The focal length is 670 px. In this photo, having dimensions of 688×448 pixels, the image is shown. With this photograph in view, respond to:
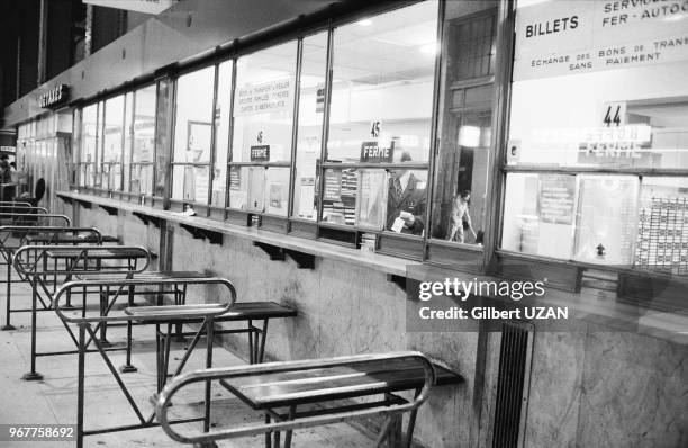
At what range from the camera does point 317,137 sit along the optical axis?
5.63 metres

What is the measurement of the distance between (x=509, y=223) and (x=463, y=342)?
737mm

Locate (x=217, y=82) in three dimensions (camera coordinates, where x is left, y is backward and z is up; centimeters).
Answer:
(137, -728, 153)

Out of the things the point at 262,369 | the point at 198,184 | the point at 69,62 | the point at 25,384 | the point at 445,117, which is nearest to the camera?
the point at 262,369

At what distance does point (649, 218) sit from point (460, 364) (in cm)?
133

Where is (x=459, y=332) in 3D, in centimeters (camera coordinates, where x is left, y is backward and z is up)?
(-67, -392, -63)

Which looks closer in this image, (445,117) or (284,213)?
(445,117)

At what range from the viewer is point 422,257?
4.33 meters

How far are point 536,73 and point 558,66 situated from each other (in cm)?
11

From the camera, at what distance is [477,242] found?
3.92 m

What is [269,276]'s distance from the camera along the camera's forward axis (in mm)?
6000

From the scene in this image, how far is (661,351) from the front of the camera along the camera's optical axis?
291 centimetres

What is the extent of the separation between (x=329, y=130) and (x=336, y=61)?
98 cm

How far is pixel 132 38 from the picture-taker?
31.9 feet

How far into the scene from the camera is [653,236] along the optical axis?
320 centimetres

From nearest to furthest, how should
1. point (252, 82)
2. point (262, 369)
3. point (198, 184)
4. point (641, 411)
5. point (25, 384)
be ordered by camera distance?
point (262, 369) → point (641, 411) → point (25, 384) → point (252, 82) → point (198, 184)

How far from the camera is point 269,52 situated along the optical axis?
21.6ft

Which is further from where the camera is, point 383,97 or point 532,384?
point 383,97

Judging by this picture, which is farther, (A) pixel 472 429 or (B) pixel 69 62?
(B) pixel 69 62

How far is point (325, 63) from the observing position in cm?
532

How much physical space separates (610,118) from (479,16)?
3.36ft

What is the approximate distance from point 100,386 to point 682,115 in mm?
4952

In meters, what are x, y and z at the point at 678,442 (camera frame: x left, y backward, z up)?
(-1.41, -2.84, -0.92)
